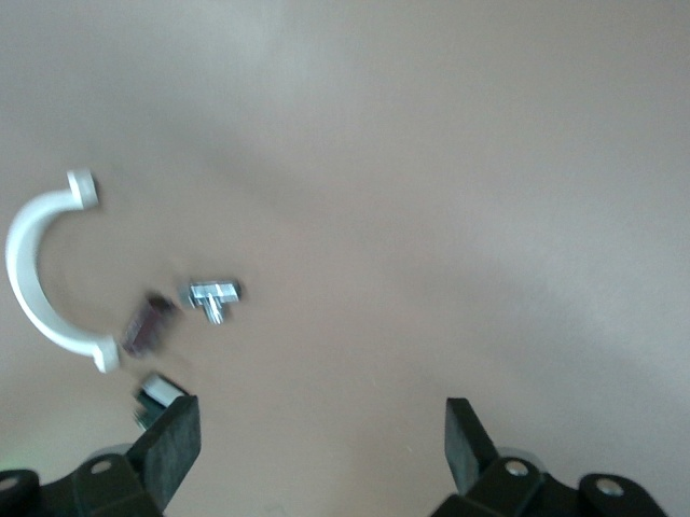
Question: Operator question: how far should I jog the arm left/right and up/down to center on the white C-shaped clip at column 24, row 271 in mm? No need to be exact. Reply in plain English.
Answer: The offset is 325 mm left and 30 mm up.

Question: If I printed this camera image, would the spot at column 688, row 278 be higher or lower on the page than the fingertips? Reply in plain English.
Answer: In the camera image, the spot at column 688, row 278 appears higher than the fingertips.

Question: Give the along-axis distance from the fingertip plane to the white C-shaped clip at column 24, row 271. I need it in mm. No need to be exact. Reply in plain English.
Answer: Approximately 267 mm.

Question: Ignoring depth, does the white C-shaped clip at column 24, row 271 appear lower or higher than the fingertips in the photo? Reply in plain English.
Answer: The white C-shaped clip at column 24, row 271 is higher in the photo.

